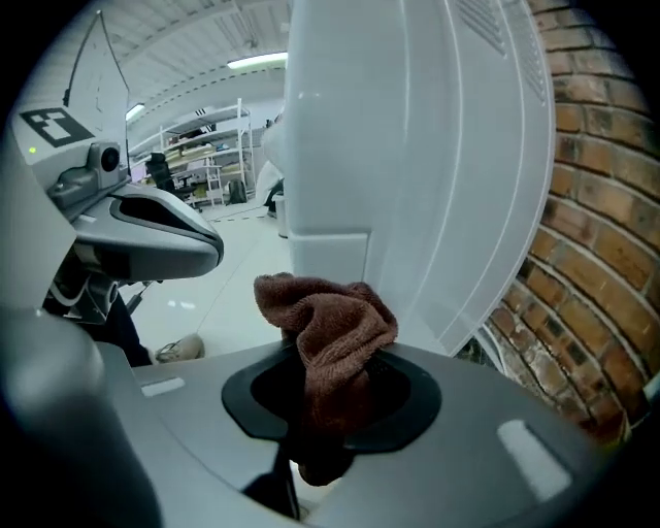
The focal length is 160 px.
The Euclidean distance from the surface at (207, 238) to the surface at (256, 163) measures 4112 millimeters.
When the surface at (230, 179) and the surface at (234, 288) are compared by distance to the camera, the closer is the surface at (234, 288).
Comparing how far the surface at (256, 163) and the surface at (207, 238) are from the camera, the farther is the surface at (256, 163).
